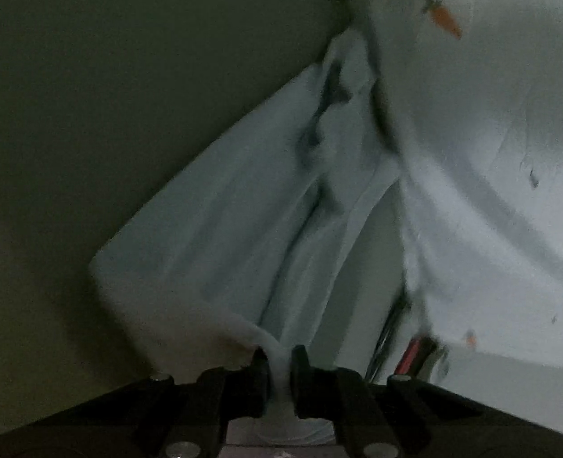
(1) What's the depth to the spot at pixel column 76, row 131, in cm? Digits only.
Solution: 18
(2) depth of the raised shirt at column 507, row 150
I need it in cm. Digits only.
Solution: 51
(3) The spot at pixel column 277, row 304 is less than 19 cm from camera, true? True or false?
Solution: False.
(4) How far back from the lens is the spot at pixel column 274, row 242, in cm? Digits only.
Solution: 36
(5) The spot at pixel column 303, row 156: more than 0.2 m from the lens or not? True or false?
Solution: True.
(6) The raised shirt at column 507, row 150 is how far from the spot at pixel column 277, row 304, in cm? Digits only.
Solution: 50
